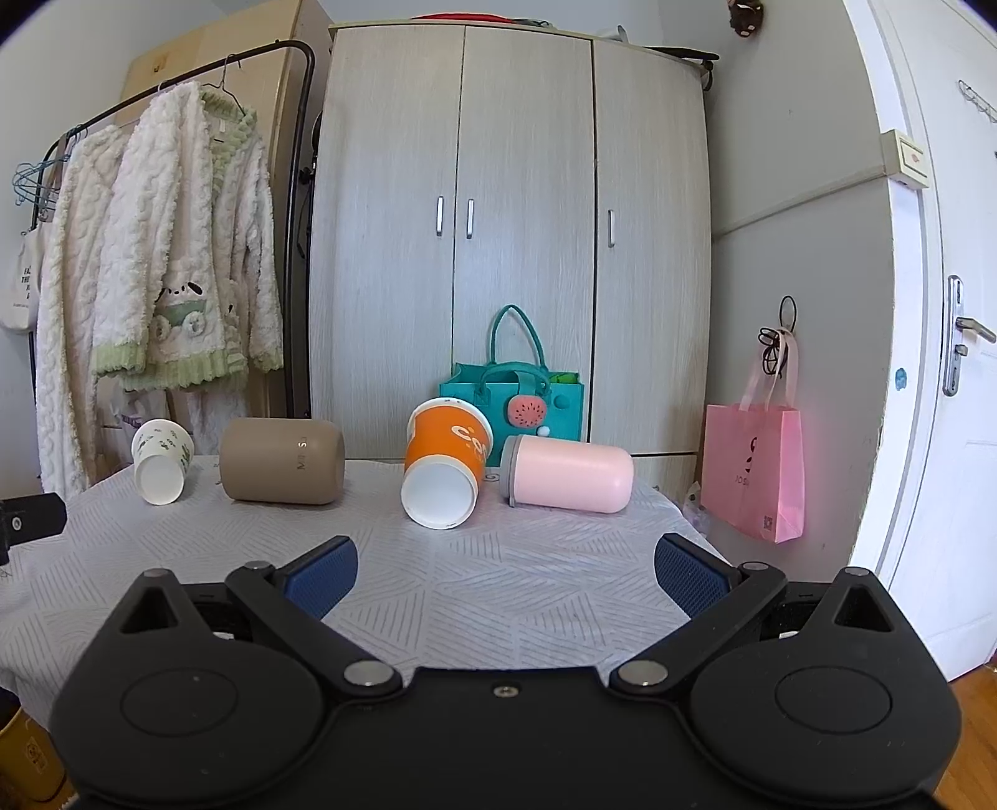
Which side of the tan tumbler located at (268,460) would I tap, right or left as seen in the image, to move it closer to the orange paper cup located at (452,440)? left
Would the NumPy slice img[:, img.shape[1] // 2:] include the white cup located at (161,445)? no
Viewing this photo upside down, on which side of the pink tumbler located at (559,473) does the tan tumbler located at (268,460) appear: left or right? right
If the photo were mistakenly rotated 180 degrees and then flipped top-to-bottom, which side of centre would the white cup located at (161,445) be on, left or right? right
